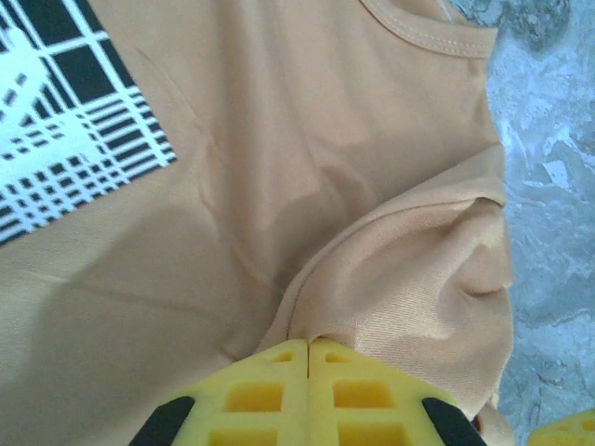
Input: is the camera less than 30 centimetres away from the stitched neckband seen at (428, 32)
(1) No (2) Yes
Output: 2
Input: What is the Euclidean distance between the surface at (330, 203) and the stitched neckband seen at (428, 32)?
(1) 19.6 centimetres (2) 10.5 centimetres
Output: 2
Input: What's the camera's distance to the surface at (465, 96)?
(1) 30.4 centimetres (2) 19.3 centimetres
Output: 2
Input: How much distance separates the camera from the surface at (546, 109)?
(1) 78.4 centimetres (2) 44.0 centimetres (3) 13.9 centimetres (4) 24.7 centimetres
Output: 4
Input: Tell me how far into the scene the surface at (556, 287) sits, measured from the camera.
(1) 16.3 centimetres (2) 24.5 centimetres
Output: 2
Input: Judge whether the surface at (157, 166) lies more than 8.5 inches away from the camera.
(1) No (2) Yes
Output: 1
